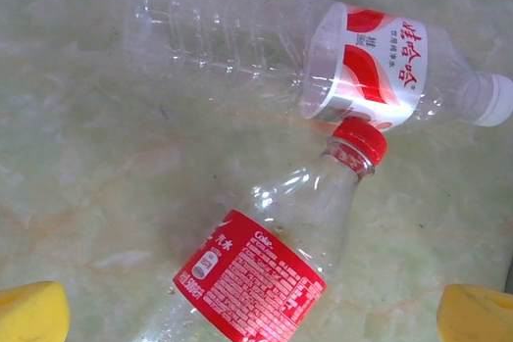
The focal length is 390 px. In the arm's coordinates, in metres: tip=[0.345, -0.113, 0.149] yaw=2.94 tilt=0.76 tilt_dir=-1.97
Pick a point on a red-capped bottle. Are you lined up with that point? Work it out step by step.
Red-capped bottle: pixel (253, 306)
Going straight down, the gripper lands at: (220, 264)
Gap right in the picture ≈ 0.014 m
Gap up in the picture ≈ -0.017 m
Picture right, in the arm's axes = (cos(yaw), sin(yaw)) = (cos(2.94), sin(2.94)) = (-0.980, 0.200)
Picture up, in the arm's axes = (-sin(yaw), cos(yaw)) = (-0.200, -0.980)
Move = gap right × picture right + gap up × picture up = 0.014 × (-0.980, 0.200) + (-0.017) × (-0.200, -0.980) = (-0.010, 0.019) m
New position = tip + move = (0.345, -0.113) + (-0.010, 0.019) = (0.335, -0.094) m
Length of the move = √((-0.010)² + 0.019²) = 0.021 m
Lined up (within 0.02 m)? 0.021 ≥ 0.02, so no
